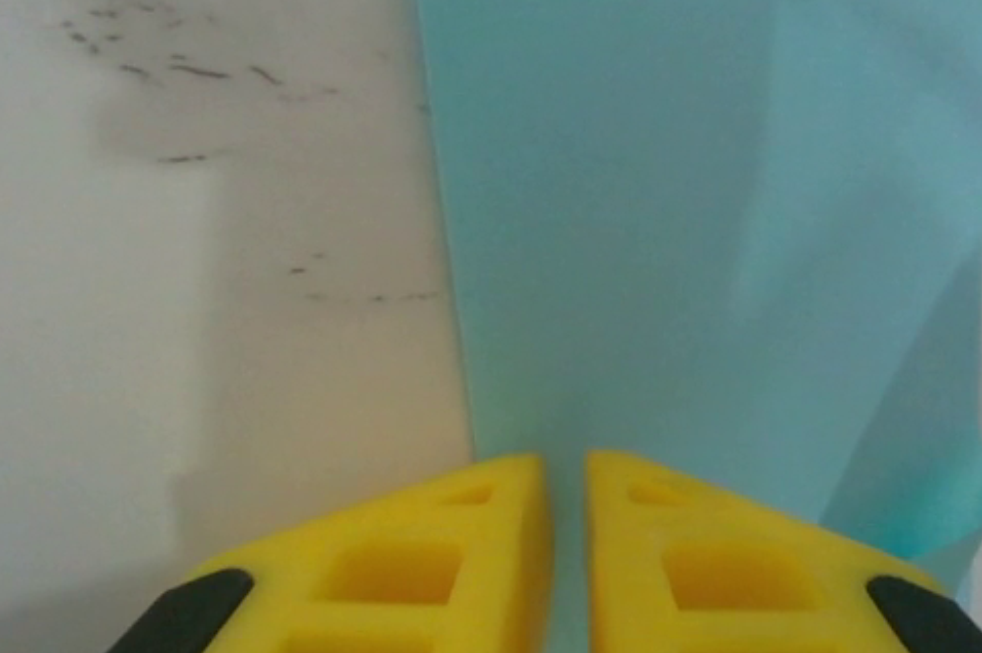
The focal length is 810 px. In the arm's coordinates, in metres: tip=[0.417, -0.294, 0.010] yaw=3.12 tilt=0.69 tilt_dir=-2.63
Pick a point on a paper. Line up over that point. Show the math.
Paper: pixel (711, 70)
Going straight down, the gripper lands at: (560, 491)
Gap right in the image ≈ 0.021 m
Gap up in the image ≈ 0.048 m
Image right, in the arm's axes = (cos(yaw), sin(yaw)) = (cos(3.12), sin(3.12)) = (-1.000, 0.022)
Image up, in the arm's axes = (-sin(yaw), cos(yaw)) = (-0.022, -1.000)
Move = gap right · image right + gap up · image up = 0.021 · (-1.000, 0.022) + 0.048 · (-0.022, -1.000) = (-0.022, -0.048) m
Goal = tip + move = (0.417, -0.294) + (-0.022, -0.048) = (0.395, -0.342) m
Distance to move = √((-0.022)² + (-0.048)²) = 0.053 m
Lined up already (within 0.02 m)? 0.053 ≥ 0.02, so no
